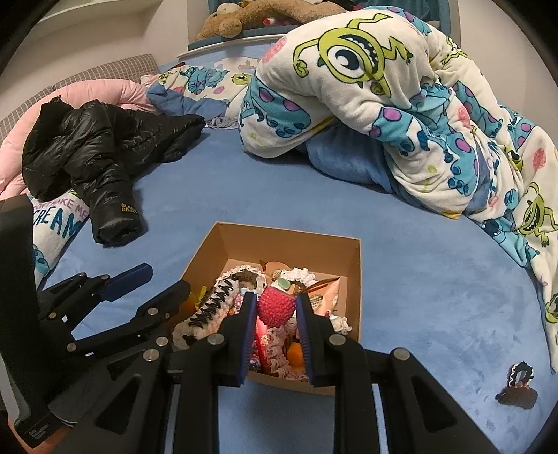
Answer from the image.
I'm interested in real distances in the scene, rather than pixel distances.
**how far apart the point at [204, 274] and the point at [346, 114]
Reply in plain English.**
The point at [204, 274] and the point at [346, 114] are 0.364 metres apart.

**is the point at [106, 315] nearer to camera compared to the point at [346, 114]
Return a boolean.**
True

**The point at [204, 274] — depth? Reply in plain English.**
Relative to the camera, the point at [204, 274] sits at a depth of 0.275 metres.

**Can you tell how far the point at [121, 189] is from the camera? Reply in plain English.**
From the viewpoint of this photo, the point at [121, 189] is 0.390 metres away.

